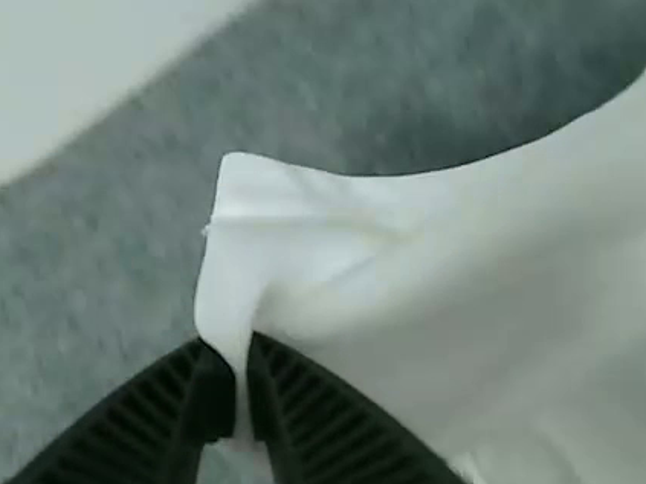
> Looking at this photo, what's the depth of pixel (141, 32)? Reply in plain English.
Pixel (141, 32) is at a depth of 31.1 cm.
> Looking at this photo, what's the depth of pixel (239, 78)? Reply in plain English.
Pixel (239, 78) is at a depth of 31.5 cm.
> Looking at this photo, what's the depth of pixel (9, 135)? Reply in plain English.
Pixel (9, 135) is at a depth of 32.2 cm.
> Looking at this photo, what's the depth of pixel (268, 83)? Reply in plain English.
Pixel (268, 83) is at a depth of 30.9 cm.
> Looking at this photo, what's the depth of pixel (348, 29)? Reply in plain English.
Pixel (348, 29) is at a depth of 30.3 cm.
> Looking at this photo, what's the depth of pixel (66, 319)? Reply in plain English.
Pixel (66, 319) is at a depth of 30.2 cm.
